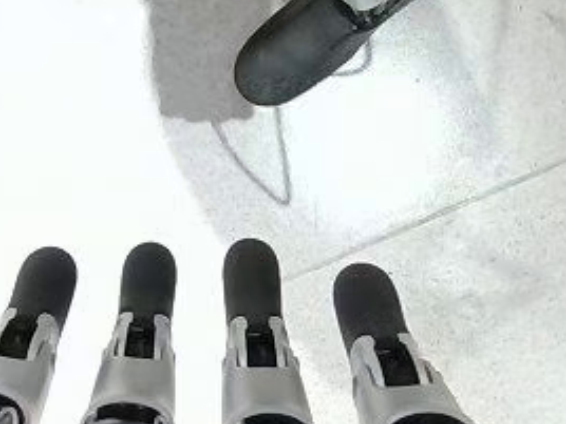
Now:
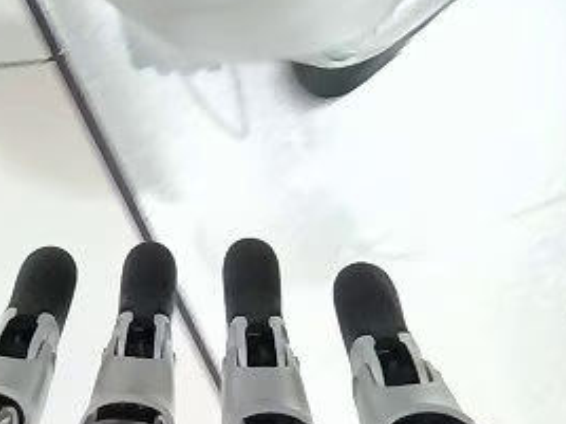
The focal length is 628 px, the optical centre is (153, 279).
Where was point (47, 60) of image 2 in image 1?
out of view
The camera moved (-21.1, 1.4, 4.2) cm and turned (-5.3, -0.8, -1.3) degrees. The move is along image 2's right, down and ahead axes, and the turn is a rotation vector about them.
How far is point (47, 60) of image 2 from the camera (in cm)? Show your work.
Same point in image 1: out of view, so can't triangulate
Depth ≈ 51.3 cm
